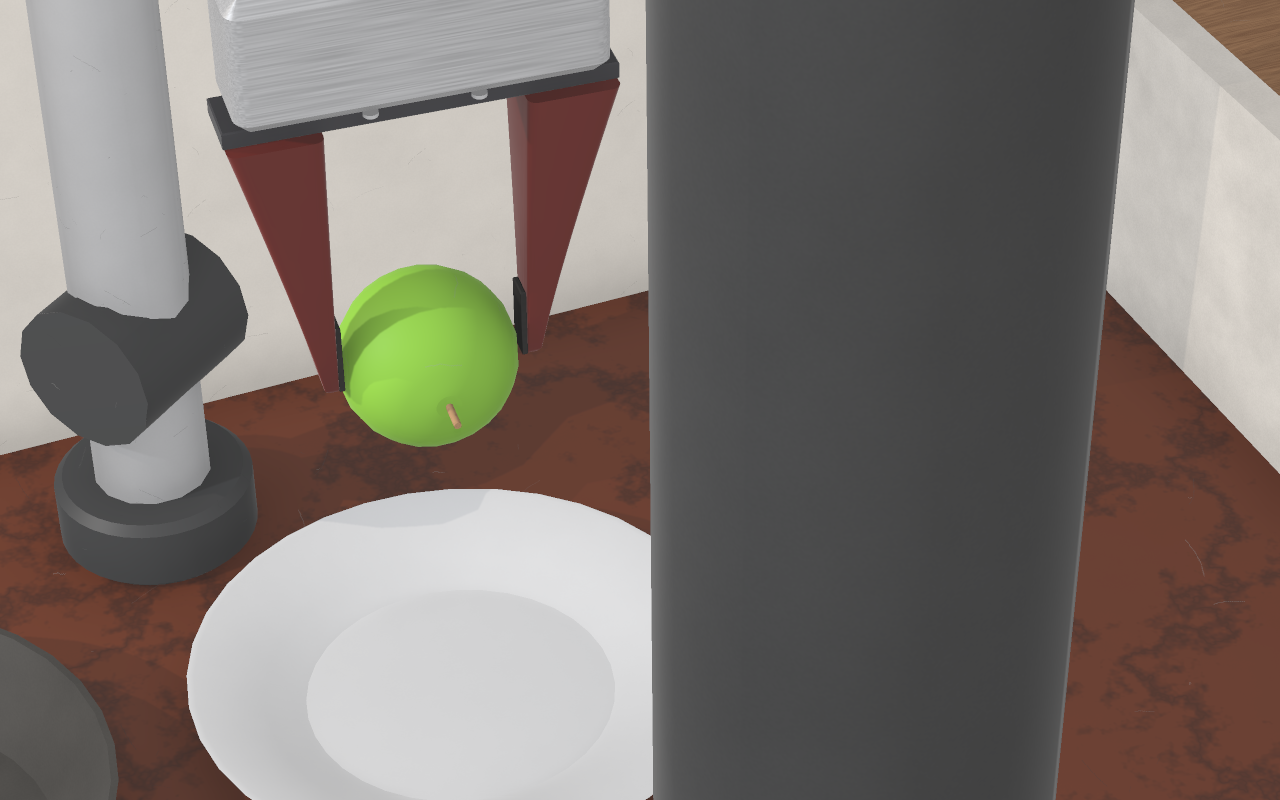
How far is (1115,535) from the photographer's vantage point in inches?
55.40

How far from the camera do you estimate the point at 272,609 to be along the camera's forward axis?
1349 millimetres

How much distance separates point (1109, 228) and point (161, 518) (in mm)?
911

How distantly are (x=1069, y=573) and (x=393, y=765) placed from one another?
0.775m

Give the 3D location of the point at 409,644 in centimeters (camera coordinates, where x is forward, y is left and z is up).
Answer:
(134.5, 10.1, -10.7)

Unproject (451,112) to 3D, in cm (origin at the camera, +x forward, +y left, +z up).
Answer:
(145.0, 8.9, 13.5)

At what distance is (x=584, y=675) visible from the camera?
1329mm

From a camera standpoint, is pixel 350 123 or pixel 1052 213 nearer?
pixel 1052 213

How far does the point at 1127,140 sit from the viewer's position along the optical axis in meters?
1.500

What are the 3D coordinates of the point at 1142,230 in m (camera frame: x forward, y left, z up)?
(1.508, -0.246, 0.083)

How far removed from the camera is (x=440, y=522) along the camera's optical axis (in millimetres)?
1391

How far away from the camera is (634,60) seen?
4.842 ft

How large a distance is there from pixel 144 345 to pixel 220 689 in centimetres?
14.9

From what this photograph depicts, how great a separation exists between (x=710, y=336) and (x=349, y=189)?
965 mm

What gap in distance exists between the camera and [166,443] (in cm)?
135.7

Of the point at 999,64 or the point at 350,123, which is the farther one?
the point at 350,123

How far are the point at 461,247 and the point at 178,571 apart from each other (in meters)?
0.228

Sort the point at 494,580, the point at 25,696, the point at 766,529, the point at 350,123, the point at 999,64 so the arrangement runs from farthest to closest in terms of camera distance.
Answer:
the point at 494,580, the point at 25,696, the point at 350,123, the point at 766,529, the point at 999,64

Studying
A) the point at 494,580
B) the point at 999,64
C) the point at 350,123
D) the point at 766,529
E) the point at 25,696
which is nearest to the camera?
the point at 999,64

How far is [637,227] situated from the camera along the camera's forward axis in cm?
153.5

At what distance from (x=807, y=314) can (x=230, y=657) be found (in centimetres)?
86.7

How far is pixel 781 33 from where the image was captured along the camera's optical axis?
0.459 metres

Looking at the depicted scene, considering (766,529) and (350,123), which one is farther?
(350,123)
